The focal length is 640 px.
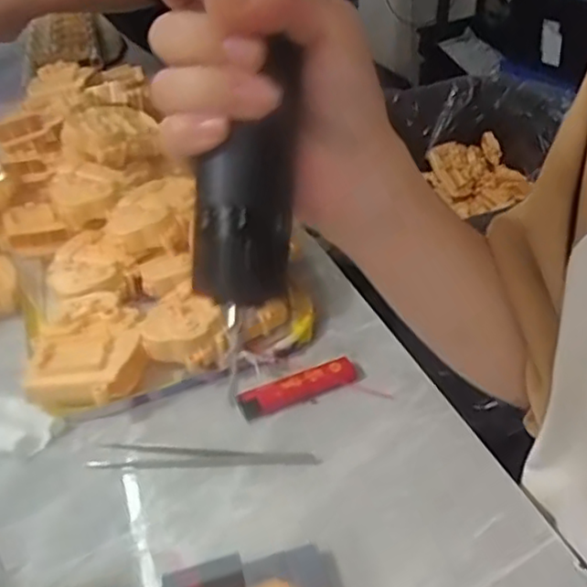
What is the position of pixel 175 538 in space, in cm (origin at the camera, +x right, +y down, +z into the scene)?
(-6.2, 12.9, 35.7)

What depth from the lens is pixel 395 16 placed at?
101.29 inches

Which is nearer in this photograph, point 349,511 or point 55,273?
point 349,511

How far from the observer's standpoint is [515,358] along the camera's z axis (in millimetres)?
330

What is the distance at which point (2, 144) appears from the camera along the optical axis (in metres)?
0.611

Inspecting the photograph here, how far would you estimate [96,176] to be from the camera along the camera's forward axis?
583mm

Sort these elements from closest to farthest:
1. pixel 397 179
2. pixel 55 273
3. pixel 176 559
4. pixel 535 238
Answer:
pixel 397 179 < pixel 535 238 < pixel 176 559 < pixel 55 273

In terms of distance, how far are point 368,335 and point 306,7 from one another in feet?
0.982

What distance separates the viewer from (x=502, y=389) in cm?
34.6

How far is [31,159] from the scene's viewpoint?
0.618m

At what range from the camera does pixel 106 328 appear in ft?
1.474

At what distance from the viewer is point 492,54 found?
2362 mm

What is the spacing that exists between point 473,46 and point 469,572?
94.84 inches

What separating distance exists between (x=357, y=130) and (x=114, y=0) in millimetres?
739

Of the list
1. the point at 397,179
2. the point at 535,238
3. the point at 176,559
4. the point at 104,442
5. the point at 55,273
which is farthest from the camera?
the point at 55,273

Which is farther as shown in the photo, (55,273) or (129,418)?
(55,273)

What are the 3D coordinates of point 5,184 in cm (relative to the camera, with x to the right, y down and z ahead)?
(-26.0, -10.0, 58.2)

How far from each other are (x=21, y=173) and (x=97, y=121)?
0.092 meters

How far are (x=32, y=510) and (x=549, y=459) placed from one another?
0.953 feet

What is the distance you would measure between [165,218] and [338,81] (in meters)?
0.302

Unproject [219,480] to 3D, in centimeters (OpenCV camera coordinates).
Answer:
(-4.2, 10.6, 38.3)

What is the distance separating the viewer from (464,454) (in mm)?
385

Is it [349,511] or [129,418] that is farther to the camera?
[129,418]
